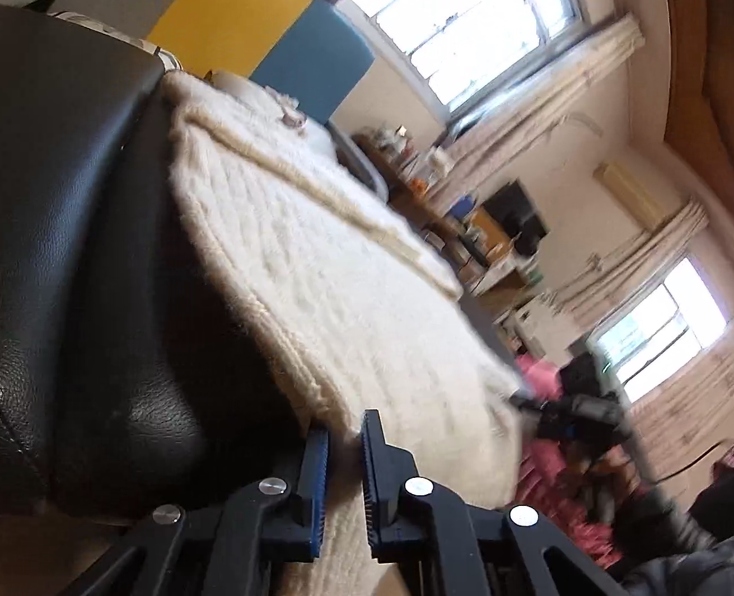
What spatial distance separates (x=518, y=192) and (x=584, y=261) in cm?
102.6

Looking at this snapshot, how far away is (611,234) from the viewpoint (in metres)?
2.754

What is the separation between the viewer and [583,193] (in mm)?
2909

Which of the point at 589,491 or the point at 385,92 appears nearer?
the point at 589,491

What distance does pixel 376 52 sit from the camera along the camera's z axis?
4.602ft

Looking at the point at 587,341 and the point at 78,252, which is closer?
the point at 78,252

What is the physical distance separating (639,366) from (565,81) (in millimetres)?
2567

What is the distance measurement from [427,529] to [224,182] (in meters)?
0.219

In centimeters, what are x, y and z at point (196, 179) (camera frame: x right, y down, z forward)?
(-10.2, -7.4, 18.1)

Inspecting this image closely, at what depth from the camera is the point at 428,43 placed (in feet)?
4.982

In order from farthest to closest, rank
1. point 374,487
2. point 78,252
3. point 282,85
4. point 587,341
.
point 587,341, point 282,85, point 78,252, point 374,487

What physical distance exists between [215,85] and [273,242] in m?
1.004

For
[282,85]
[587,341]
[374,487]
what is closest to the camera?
[374,487]

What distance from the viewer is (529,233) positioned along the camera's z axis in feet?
9.382

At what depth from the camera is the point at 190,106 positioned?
0.217 m

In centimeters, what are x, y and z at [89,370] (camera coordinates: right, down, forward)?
(-9.5, 2.3, 8.8)

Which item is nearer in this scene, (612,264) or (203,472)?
(203,472)

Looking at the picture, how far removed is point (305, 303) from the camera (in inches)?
7.29

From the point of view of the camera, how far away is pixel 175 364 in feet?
0.369

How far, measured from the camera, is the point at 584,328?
2.760 metres

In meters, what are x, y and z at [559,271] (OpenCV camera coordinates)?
(1.904, -0.293, 3.018)

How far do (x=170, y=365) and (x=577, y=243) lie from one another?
3.618 m

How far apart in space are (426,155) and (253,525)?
6.464 ft
